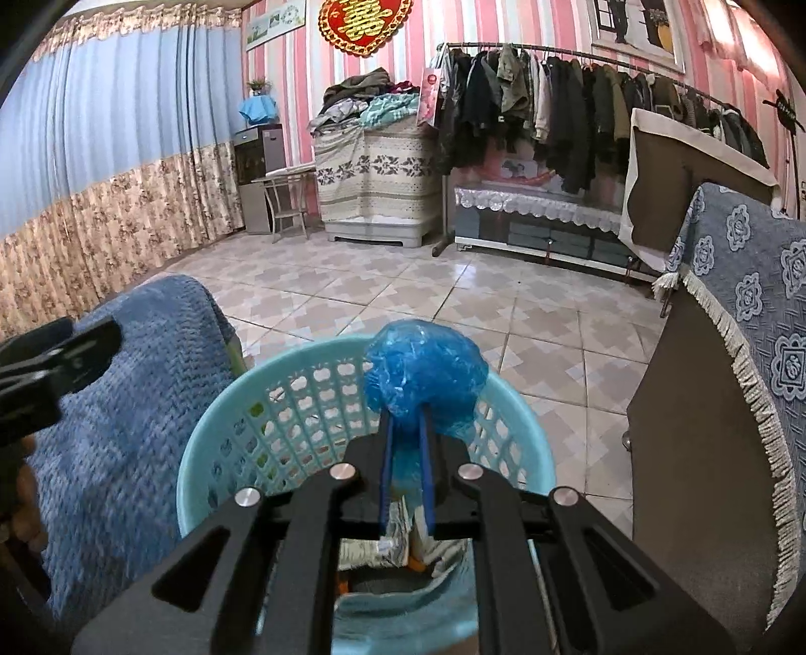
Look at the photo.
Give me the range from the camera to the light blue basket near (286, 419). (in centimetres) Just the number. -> 26.5
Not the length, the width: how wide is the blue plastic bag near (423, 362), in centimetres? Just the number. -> 4.7
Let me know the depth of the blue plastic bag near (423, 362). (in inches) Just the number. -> 4.8
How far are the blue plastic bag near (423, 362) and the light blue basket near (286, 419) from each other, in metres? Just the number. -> 0.197
